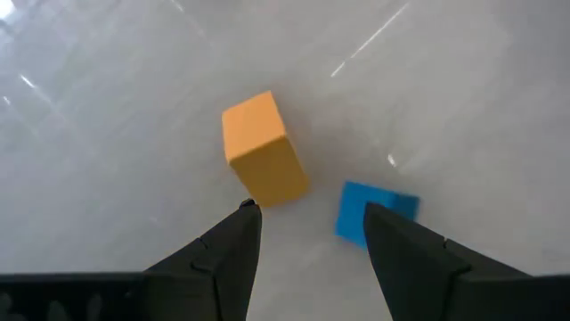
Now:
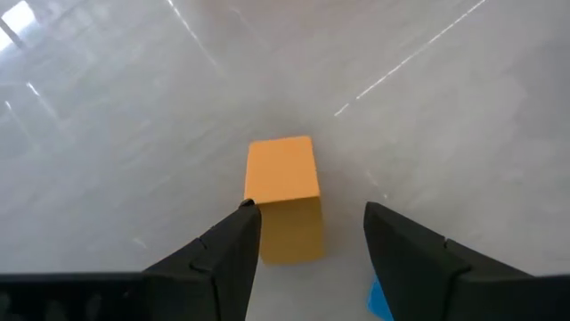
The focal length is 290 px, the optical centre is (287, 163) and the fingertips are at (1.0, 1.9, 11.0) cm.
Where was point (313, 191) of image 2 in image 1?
[280, 131]
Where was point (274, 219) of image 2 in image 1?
[251, 163]
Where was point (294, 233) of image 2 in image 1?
[271, 173]
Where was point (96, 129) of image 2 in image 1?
[87, 107]
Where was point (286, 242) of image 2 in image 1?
[266, 182]
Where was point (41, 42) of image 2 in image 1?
[26, 27]
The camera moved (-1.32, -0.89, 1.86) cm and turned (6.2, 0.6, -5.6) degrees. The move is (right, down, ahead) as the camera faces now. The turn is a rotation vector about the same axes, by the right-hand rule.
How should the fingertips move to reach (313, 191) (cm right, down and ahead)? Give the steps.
In image 1: (280, 131)
Lens distortion: small
Corrected for the turn = (280, 131) rotated by (-6.2, -0.6, 5.6) degrees = (279, 162)
Shift in x = 279 - 313 = -34 px
Pixels from centre = 279 - 287 = -8 px
Depth = (focal length × move right - pixels from centre × move ahead) / shift = (290 × (-1.32) - (-8) × 1.86) / (-34) = (-382.8 - (-14.88)) / (-34) = -367.92 / (-34) = 10.8 cm
Right of the camera = (x - centre x) × depth / focal length = (313 - 287) × 10.8 / 290 = 1.0 cm
Down from the camera = (y - centre y) × depth / focal length = (191 - 163) × 10.8 / 290 = 1.0 cm
Offset = (right, down, depth) - fingertips = (1.0, 1.0, 10.8) - (1.0, 1.9, 11.0) = (0.0, -0.9, -0.2) cm
Between the fingers? yes
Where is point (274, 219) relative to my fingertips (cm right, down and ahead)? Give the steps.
In image 1: (251, 163)
Lens distortion: small
Corrected for the turn = (251, 163) rotated by (-6.2, -0.6, 5.6) degrees = (246, 191)
Shift in x = 246 - 274 = -28 px
Pixels from centre = 246 - 287 = -41 px
Depth = (focal length × move right - pixels from centre × move ahead) / shift = (290 × (-1.32) - (-41) × 1.86) / (-28) = (-382.8 - (-76.26)) / (-28) = -306.54 / (-28) = 10.9 cm
Right of the camera = (x - centre x) × depth / focal length = (274 - 287) × 10.9 / 290 = -0.5 cm
Down from the camera = (y - centre y) × depth / focal length = (219 - 163) × 10.9 / 290 = 2.1 cm
Offset = (right, down, depth) - fingertips = (-0.5, 2.1, 10.9) - (1.0, 1.9, 11.0) = (-1.5, 0.2, -0.1) cm
Between the fingers? yes
